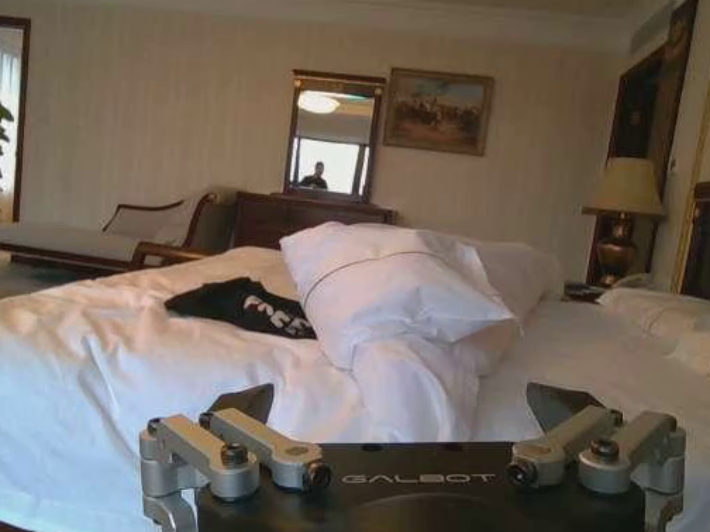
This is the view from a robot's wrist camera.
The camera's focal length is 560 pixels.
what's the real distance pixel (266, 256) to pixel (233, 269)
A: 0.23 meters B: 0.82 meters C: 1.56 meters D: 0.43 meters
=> D
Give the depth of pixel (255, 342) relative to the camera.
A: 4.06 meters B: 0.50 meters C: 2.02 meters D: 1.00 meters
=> D
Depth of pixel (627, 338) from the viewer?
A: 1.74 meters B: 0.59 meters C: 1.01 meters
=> A
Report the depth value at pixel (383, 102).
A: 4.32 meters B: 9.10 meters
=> A
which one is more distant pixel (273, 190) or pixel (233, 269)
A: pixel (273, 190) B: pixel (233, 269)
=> A
